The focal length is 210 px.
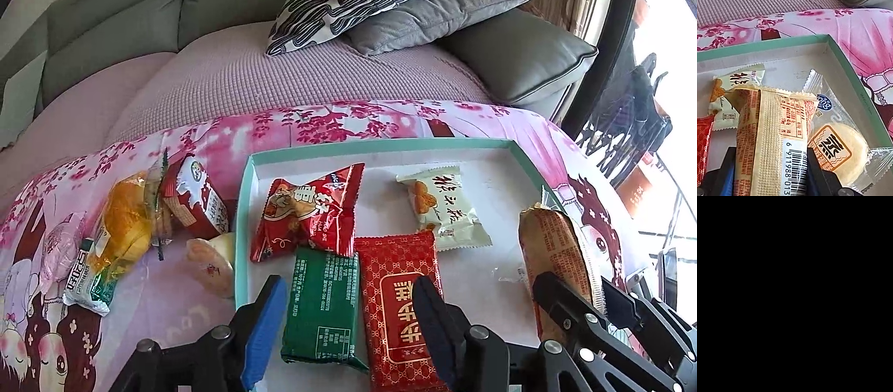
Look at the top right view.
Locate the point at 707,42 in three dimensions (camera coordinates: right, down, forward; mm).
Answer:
(-134, -86, 303)

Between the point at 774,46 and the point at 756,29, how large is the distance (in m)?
0.08

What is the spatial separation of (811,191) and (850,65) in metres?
0.17

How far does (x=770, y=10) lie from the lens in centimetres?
38.8

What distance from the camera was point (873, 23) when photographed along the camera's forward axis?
1.142 ft

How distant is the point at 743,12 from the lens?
37.7cm

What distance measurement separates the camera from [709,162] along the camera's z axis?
184 mm

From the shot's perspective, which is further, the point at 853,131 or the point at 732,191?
the point at 853,131

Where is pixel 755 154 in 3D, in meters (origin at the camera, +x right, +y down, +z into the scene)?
(-0.018, 0.027, 0.097)

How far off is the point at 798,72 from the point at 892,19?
0.25 metres

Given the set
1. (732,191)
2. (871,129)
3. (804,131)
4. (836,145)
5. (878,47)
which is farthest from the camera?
(878,47)

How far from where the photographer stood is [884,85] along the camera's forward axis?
0.25 meters

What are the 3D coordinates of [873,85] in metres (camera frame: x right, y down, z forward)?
(0.098, -0.016, 0.254)

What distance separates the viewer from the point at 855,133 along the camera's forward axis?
15.0cm

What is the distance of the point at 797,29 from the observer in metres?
0.32

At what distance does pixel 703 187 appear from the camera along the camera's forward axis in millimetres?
78

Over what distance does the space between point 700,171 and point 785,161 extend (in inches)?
4.11

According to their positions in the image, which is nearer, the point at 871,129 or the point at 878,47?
the point at 871,129

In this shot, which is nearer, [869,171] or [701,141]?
[869,171]

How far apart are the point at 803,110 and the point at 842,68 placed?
5.72 inches

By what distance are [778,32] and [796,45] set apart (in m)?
0.06

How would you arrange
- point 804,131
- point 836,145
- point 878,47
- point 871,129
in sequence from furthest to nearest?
1. point 878,47
2. point 871,129
3. point 836,145
4. point 804,131

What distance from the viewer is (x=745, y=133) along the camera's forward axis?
0.351 ft
